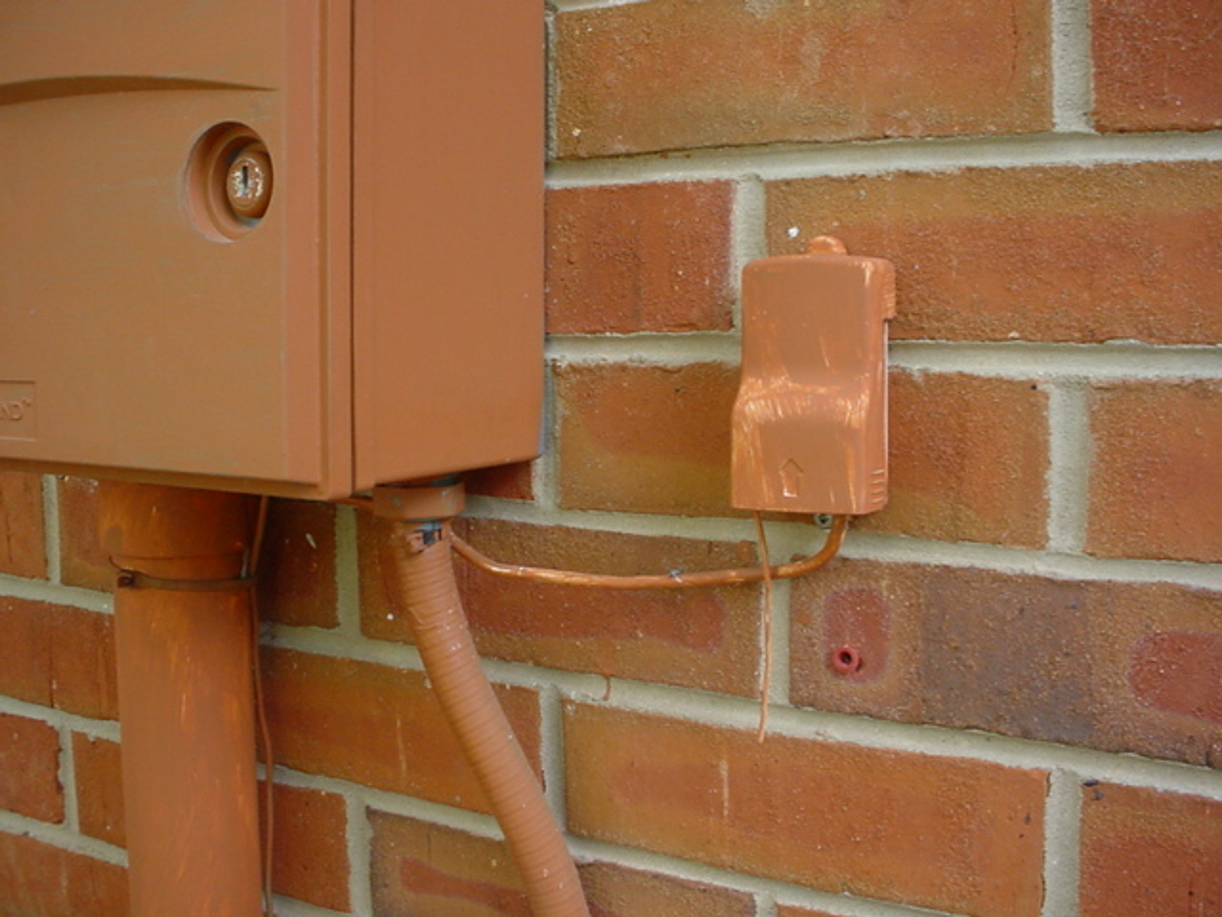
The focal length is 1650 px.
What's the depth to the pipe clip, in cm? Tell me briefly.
That's 76.4 cm.
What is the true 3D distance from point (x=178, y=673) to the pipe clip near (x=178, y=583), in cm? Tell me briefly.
Looks like 4.2 cm.
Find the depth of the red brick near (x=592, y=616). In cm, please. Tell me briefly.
75.2 cm or so.
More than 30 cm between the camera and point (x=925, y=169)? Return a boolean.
True
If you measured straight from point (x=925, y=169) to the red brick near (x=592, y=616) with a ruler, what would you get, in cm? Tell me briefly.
~24.6 cm
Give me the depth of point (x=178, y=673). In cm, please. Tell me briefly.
Depth: 76.5 cm.
